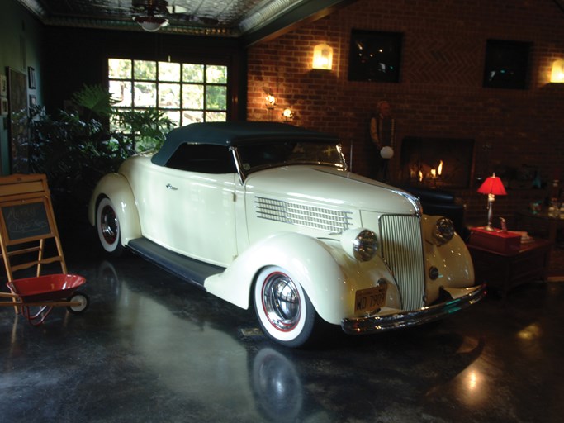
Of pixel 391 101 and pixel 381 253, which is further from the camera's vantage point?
pixel 391 101

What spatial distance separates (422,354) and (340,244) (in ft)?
3.04

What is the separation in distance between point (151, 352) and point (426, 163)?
692 centimetres

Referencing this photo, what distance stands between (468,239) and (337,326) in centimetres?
231

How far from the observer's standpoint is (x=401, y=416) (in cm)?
281

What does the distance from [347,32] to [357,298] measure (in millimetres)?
6357

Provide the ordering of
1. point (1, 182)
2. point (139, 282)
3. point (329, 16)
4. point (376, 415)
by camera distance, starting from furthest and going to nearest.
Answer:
point (329, 16) → point (139, 282) → point (1, 182) → point (376, 415)

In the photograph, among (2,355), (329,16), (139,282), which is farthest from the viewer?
(329,16)

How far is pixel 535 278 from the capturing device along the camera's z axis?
5277 mm

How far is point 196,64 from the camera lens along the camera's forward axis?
28.4 feet

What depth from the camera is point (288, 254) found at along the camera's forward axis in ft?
11.4

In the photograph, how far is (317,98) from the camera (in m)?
8.69

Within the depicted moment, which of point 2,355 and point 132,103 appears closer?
point 2,355

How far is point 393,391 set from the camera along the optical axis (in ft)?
10.1

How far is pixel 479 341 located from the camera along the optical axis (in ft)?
12.6

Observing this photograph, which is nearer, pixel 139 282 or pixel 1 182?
pixel 1 182

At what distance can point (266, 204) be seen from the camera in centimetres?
414

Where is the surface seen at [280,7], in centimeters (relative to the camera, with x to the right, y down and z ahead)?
(-2, -232, 609)

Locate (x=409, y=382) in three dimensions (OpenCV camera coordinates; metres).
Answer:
(0.76, 1.02, 3.20)

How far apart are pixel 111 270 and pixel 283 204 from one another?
85.4 inches

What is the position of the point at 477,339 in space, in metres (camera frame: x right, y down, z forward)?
(1.42, 0.92, 3.88)

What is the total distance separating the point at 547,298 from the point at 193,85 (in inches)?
242

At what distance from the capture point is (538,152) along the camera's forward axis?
32.1 ft
